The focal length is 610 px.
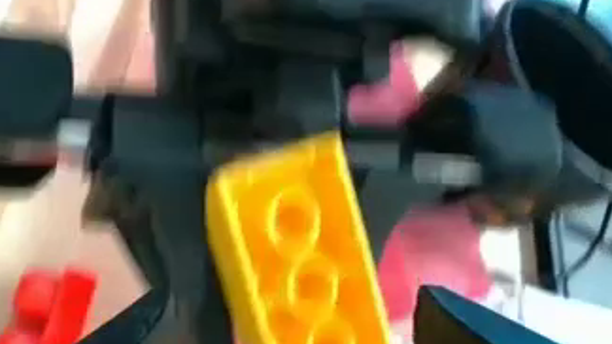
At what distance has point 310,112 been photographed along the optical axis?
161 mm

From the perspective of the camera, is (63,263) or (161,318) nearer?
(161,318)

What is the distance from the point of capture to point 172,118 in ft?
0.508

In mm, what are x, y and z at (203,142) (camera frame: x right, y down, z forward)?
(-27, -7, 157)

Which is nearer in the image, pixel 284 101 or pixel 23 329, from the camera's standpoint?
pixel 284 101

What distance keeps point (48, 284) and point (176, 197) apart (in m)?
0.199

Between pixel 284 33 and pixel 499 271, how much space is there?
45.4cm

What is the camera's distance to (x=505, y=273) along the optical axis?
1.800ft

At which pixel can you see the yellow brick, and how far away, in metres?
(299, 276), 0.137 metres

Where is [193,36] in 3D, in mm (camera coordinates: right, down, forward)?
(-27, -32, 150)

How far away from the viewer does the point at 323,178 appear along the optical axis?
0.132 meters

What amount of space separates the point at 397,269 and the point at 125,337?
41.7 cm

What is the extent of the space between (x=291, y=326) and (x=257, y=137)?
2.10 inches

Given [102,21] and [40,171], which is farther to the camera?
[102,21]

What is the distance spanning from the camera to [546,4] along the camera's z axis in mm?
506

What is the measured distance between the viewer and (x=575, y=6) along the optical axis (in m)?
0.523

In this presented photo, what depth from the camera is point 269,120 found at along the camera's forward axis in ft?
0.527

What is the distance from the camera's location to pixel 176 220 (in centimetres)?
14.8
